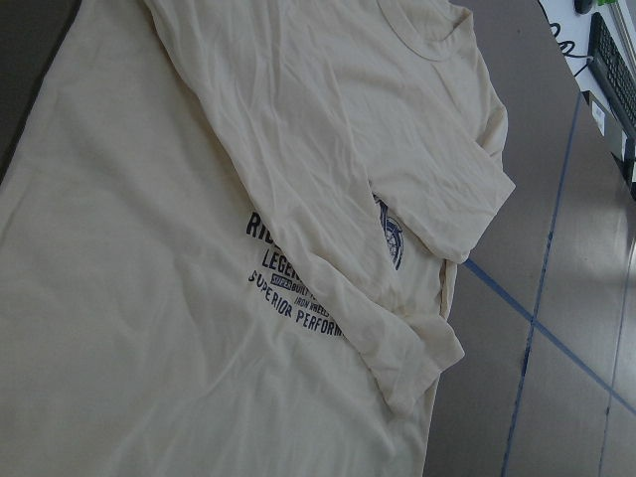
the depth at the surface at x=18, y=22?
8.7in
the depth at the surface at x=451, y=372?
19.3in
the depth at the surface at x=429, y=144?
17.7in
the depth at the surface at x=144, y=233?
10.3in
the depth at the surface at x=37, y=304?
8.8in
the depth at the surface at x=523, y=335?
23.9in
